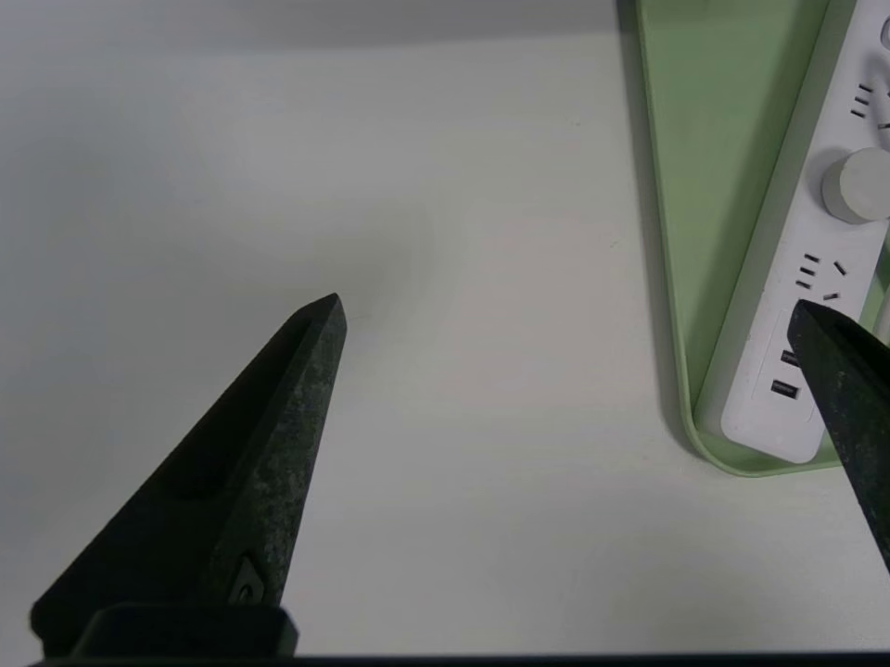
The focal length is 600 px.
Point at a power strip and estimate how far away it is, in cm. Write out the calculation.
Location: (811, 253)
Edge pixels: (765, 196), (886, 234)
Span in pixels = √((886 − 765)² + (234 − 196)²) = 127 px
Actual span ≈ 5.6 cm
Distance from the camera = focal length × actual span ÷ span in pixels = 600 × 5.6 ÷ 127 = 26.5 cm
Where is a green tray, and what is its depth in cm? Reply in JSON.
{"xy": [725, 47], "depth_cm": 30.2}
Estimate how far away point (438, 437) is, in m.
0.280
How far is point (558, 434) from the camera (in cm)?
28.6
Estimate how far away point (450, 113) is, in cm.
28.8
